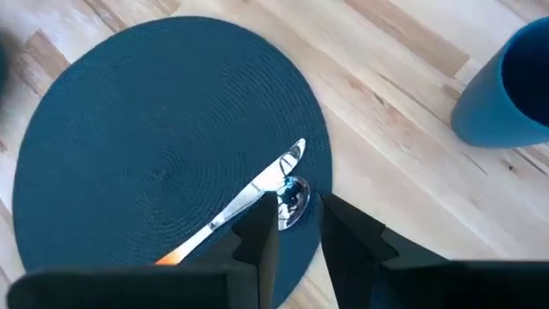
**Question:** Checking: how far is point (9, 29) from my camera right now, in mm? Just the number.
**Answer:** 400

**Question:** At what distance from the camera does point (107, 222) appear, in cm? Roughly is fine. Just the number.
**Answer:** 32

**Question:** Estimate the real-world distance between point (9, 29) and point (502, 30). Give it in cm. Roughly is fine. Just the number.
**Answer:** 62

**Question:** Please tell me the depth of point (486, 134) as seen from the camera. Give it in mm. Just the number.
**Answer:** 226

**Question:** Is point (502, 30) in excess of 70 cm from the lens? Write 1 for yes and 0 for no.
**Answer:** 0

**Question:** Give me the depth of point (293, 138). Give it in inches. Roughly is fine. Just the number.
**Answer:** 12

